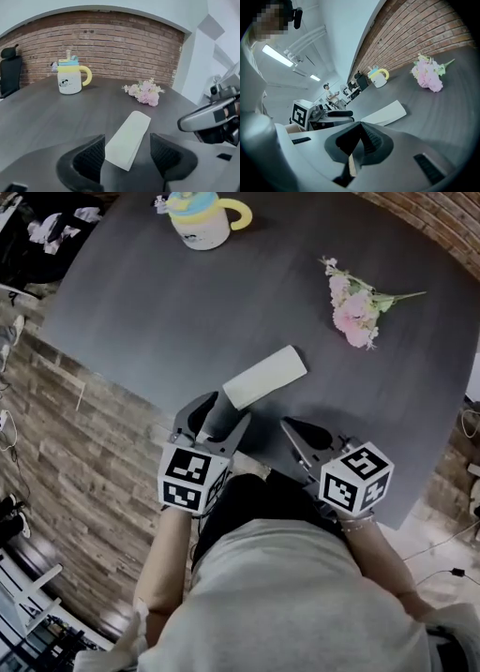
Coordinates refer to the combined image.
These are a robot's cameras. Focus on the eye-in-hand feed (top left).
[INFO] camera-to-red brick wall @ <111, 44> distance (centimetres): 75.2
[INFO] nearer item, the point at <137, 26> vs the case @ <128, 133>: case @ <128, 133>
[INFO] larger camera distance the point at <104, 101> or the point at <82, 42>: point at <82, 42>
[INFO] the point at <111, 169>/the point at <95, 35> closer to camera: point at <111, 169>
